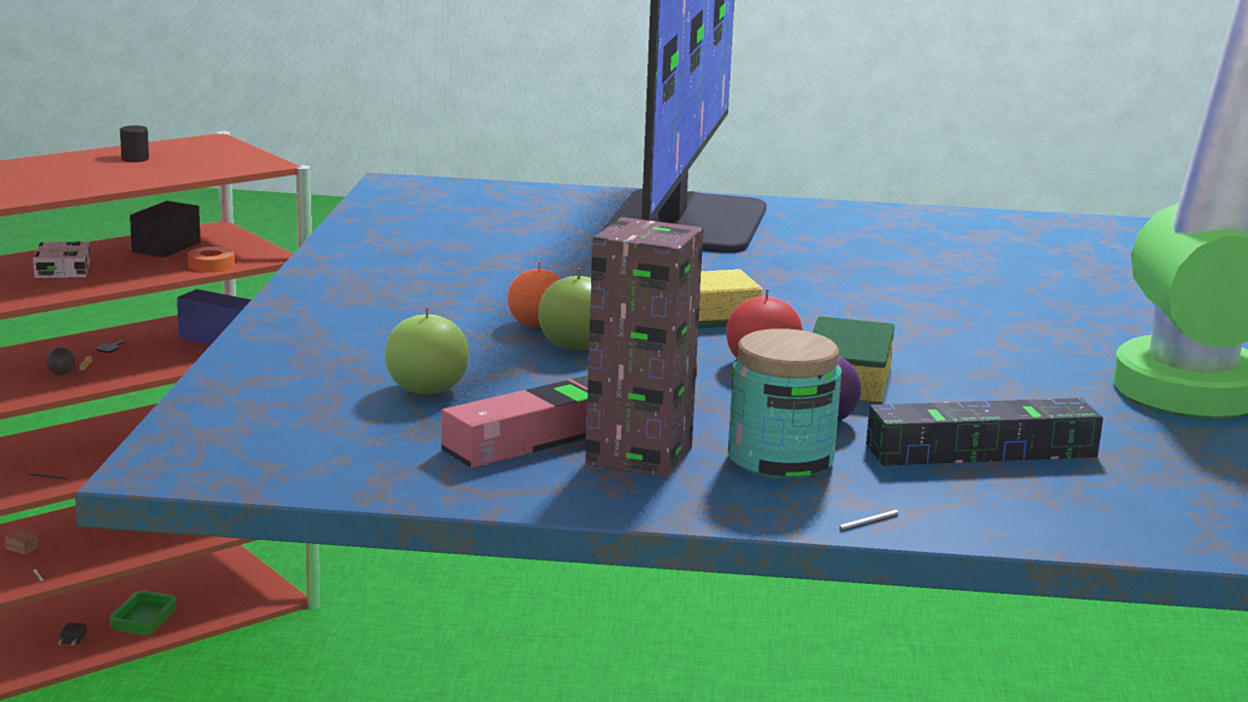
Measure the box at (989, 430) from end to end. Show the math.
Actual size: about 20.0 cm
Endpoints: (866, 435), (1102, 426)
Size in the image = sqrt((1102 - 866)^2 + (435 - 426)^2) = 236 px
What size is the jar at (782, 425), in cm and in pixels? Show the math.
Actual size: about 12.4 cm
Endpoints: (778, 479), (790, 329)
Size in the image = sqrt((790 - 778)^2 + (479 - 329)^2) = 150 px
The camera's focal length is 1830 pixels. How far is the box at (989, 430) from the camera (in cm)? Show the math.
Depth = focal length * actual size / size in the image = 1830 * 20.0 / 236 = 155.1 cm
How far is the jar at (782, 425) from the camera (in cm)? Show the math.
Depth = focal length * actual size / size in the image = 1830 * 12.4 / 150 = 151.3 cm
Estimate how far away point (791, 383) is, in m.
1.455
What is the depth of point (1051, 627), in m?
2.910
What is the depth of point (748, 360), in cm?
146.9
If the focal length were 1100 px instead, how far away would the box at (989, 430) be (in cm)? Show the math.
Depth = focal length * actual size / size in the image = 1100 * 20.0 / 236 = 93.2 cm
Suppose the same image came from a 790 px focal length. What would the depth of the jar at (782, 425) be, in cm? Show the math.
Depth = focal length * actual size / size in the image = 790 * 12.4 / 150 = 65.3 cm
